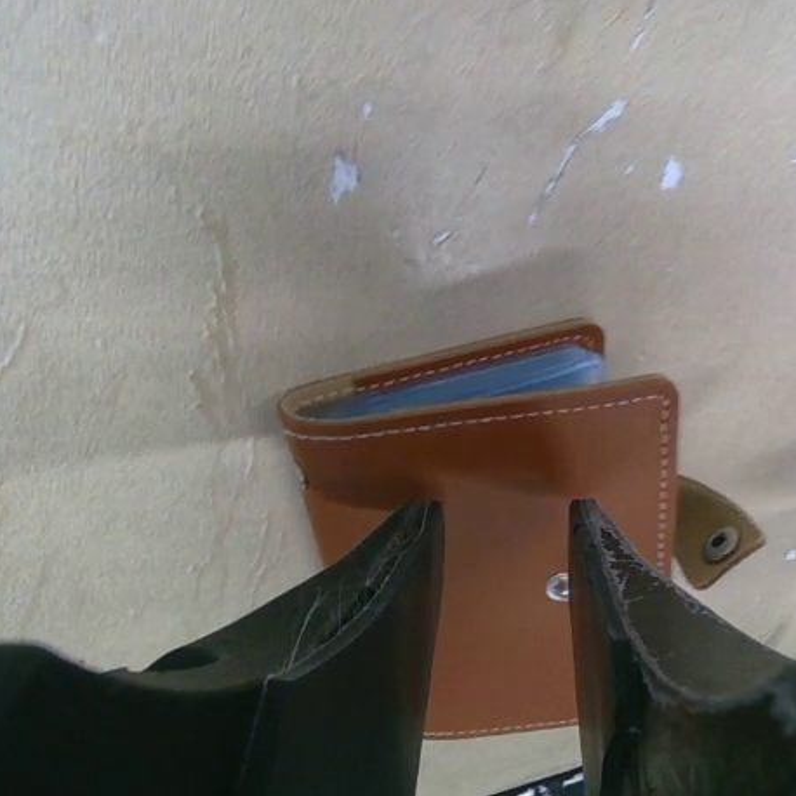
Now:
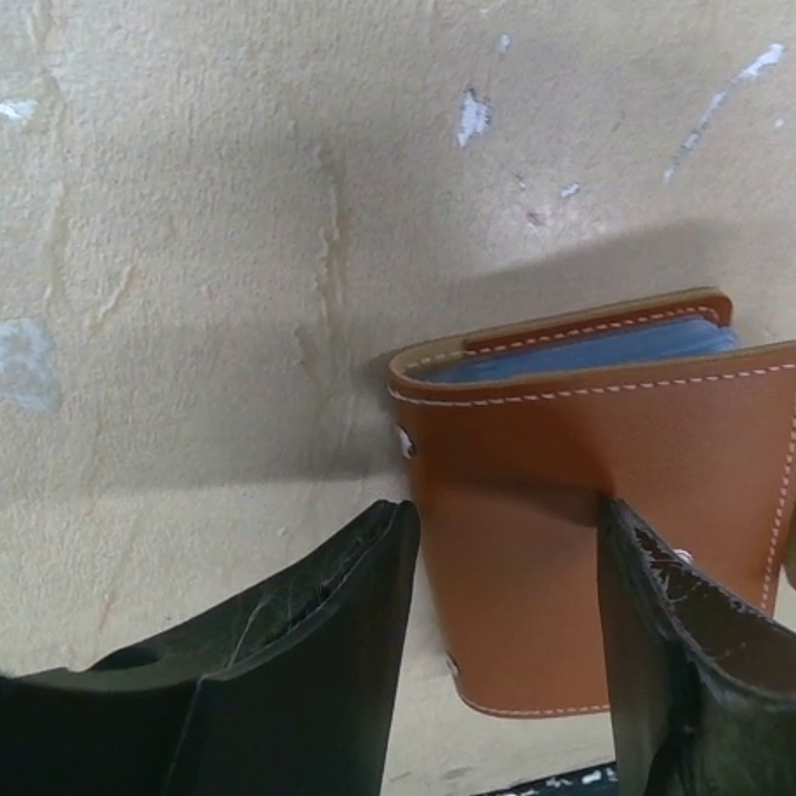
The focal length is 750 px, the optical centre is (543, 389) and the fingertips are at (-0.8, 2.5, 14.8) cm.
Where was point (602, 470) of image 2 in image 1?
[488, 491]
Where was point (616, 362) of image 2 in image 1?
[491, 395]
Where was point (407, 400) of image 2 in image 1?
[298, 437]
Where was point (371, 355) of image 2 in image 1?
[265, 395]
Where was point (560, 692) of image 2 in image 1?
[481, 711]
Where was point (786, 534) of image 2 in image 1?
[672, 541]
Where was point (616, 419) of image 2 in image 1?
[495, 446]
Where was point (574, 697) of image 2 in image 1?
[494, 716]
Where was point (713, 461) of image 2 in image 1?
[587, 475]
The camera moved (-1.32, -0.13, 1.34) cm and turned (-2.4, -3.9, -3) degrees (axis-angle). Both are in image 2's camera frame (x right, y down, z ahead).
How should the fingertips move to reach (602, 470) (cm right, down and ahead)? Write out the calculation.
Same point in image 1: (488, 491)
Lens distortion: small
Without the rotation = (488, 491) rotated by (2.4, 3.9, 3) degrees = (535, 457)
Disparity in x = 535 − 602 = -67 px
Pixels from centre = 535 − 543 = -8 px
Depth = (focal length × move right − pixels from centre × move ahead) / disparity = (750 × (-1.32) − (-8) × 1.34) / (-67) = (-990 − (-10.72)) / (-67) = -979.28 / (-67) = 14.6 cm
Right of the camera = (x − centre x) × depth / focal length = (602 − 543) × 14.6 / 750 = 1.1 cm
Down from the camera = (y − centre y) × depth / focal length = (470 − 389) × 14.6 / 750 = 1.6 cm
Offset = (right, down, depth) − fingertips = (1.1, 1.6, 14.6) − (-0.8, 2.5, 14.8) = (1.9, -0.9, -0.2) cm
Would the fingertips close on that exact spot? maybe
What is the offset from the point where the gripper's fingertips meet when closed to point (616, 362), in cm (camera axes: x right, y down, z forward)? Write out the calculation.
Same point in image 1: (491, 395)
Lens distortion: small
Without the rotation = (491, 395) rotated by (2.4, 3.9, 3) degrees = (543, 362)
Disparity in x = 543 − 616 = -73 px
Pixels from centre = 543 − 543 = 0 px
Depth = (focal length × move right − pixels from centre × move ahead) / disparity = (750 × (-1.32) − 0 × 1.34) / (-73) = (-990 − 0) / (-73) = -990 / (-73) = 13.6 cm
Right of the camera = (x − centre x) × depth / focal length = (616 − 543) × 13.6 / 750 = 1.3 cm
Down from the camera = (y − centre y) × depth / focal length = (362 − 389) × 13.6 / 750 = -0.5 cm
Offset = (right, down, depth) − fingertips = (1.3, -0.5, 13.6) − (-0.8, 2.5, 14.8) = (2.1, -3.0, -1.2) cm
Would the fingertips close on that exact spot? no
